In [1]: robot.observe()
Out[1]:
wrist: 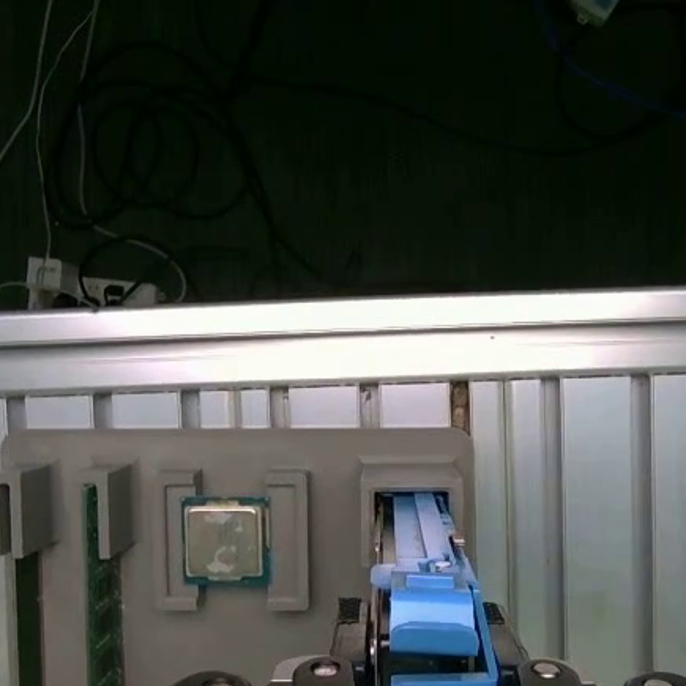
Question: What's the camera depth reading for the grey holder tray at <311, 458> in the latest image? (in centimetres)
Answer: 27.0 cm

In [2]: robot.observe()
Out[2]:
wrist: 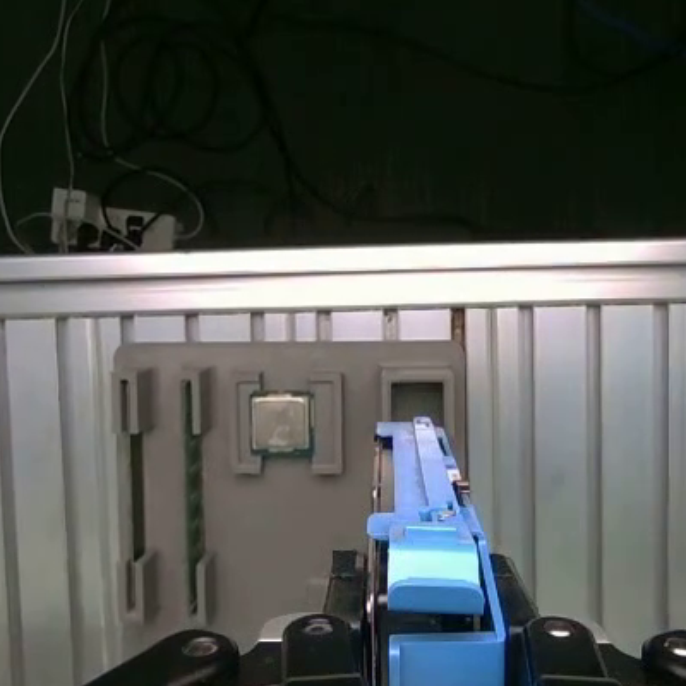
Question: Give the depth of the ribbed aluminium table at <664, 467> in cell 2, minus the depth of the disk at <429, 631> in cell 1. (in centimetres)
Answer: 27.7 cm

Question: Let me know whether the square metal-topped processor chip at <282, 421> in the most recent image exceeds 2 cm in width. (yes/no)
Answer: yes

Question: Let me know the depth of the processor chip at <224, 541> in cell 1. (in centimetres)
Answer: 26.0 cm

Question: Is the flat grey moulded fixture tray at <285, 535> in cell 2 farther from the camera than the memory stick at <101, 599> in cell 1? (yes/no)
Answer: yes

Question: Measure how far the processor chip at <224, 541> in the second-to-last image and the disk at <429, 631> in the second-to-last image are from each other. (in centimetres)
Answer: 15.5 cm

